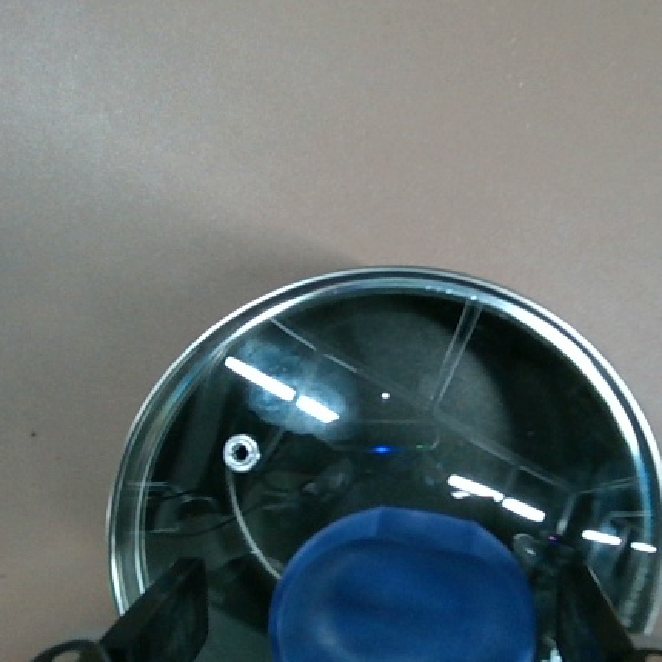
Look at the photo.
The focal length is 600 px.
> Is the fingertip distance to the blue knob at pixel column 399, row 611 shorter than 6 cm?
Yep.
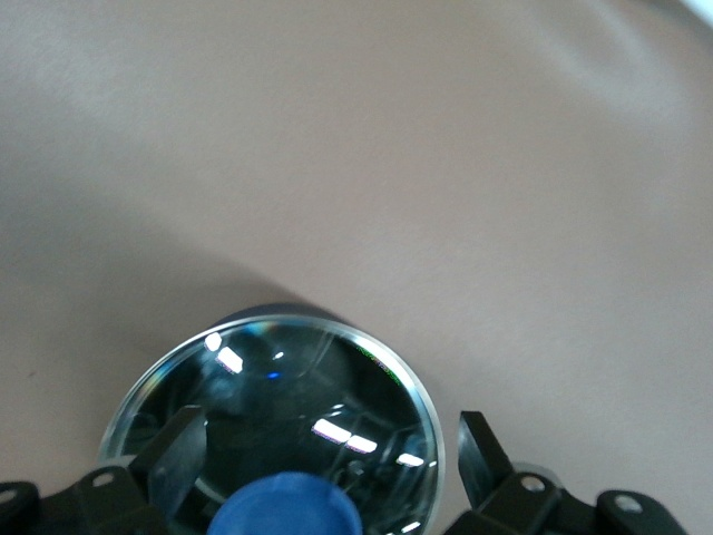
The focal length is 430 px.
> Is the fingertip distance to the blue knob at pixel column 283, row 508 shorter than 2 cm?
Nope.
